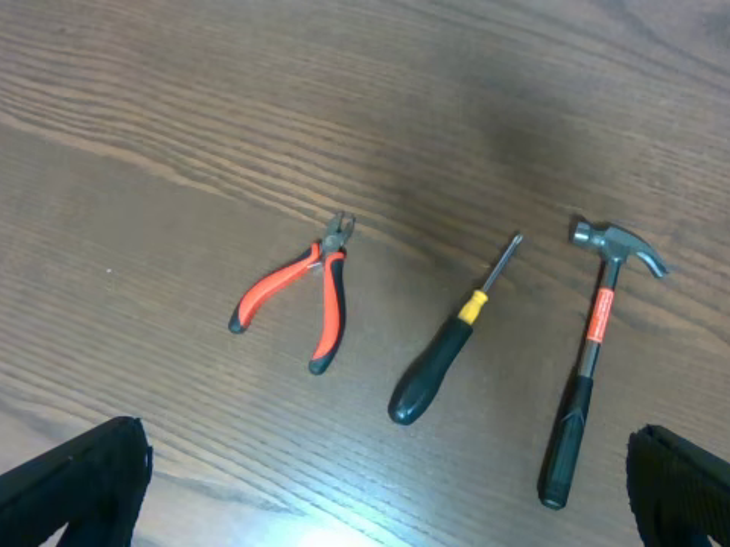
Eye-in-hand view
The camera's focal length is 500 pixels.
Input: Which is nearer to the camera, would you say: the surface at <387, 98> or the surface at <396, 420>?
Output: the surface at <396, 420>
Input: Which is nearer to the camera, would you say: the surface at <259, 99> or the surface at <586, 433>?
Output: the surface at <586, 433>
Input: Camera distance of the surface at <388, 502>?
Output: 12 inches
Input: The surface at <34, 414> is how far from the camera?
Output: 13 inches
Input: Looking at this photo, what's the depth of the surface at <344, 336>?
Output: 13 inches
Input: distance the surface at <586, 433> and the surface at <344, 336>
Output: 7 inches
